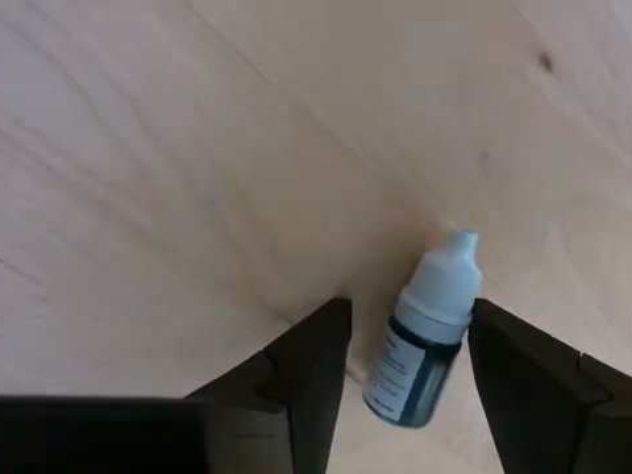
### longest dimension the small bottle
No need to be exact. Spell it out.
forty-seven millimetres

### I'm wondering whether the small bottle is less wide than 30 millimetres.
yes

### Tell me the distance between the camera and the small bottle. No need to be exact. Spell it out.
ninety-four millimetres

